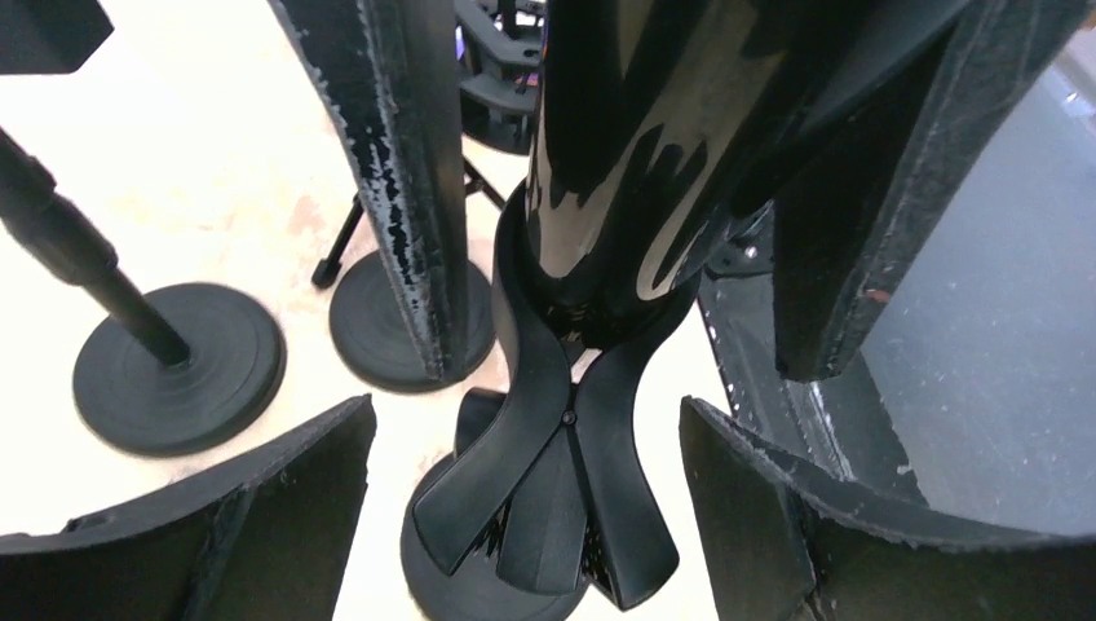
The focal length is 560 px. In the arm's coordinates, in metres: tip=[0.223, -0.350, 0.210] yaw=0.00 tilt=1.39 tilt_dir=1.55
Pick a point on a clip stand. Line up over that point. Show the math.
Clip stand: at (180, 362)
Spot straight below the gripper: (526, 406)
Offset right in the image ≈ -0.192 m
Offset up in the image ≈ 0.087 m
Image right, in the arm's axes = (cos(yaw), sin(yaw)) = (cos(0.00), sin(0.00)) = (1.000, 0.000)
Image up, in the arm's axes = (-sin(yaw), cos(yaw)) = (0.000, 1.000)
Move = offset right * image right + offset up * image up = -0.192 * (1.000, 0.000) + 0.087 * (0.000, 1.000) = (-0.192, 0.087) m
New position = tip + move = (0.223, -0.350) + (-0.192, 0.087) = (0.031, -0.263) m
Distance to move = sqrt((-0.192)^2 + 0.087^2) = 0.211 m
Lined up before the move (within 0.02 m)? 0.211 >= 0.02, so no
